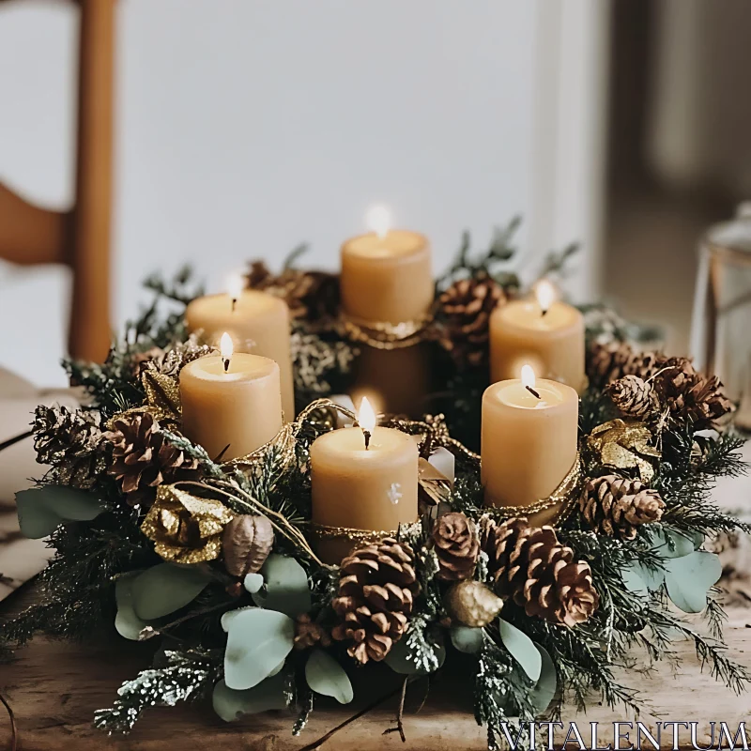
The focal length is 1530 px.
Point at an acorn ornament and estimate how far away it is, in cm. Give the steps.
Location: (472, 604)
Opposite edges: (445, 596), (500, 610)
Size in pixels = sqrt((500 - 445)^2 + (610 - 596)^2) = 57 px
Real size: about 3.3 cm
Distance = focal length * real size / size in pixels = 1530 * 3.3 / 57 = 88.6 cm
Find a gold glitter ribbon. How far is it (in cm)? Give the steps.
Location: (361, 533)
Opposite edges: (314, 533), (420, 529)
Size in pixels = sqrt((420 - 314)^2 + (533 - 529)^2) = 106 px
Real size: about 6.4 cm
Distance = focal length * real size / size in pixels = 1530 * 6.4 / 106 = 92.4 cm
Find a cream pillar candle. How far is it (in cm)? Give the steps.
Location: (361, 482)
Opposite edges: (326, 559), (388, 428)
Size in pixels = sqrt((388 - 326)^2 + (559 - 428)^2) = 145 px
Real size: about 8.7 cm
Distance = focal length * real size / size in pixels = 1530 * 8.7 / 145 = 91.8 cm
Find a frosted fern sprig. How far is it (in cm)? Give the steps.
Location: (160, 689)
Opposite edges: (94, 724), (217, 658)
Size in pixels = sqrt((217 - 94)^2 + (724 - 658)^2) = 140 px
Real size: about 8.0 cm
Distance = focal length * real size / size in pixels = 1530 * 8.0 / 140 = 87.4 cm
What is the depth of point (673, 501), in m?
0.963
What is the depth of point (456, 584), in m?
0.891
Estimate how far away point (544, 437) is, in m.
0.937
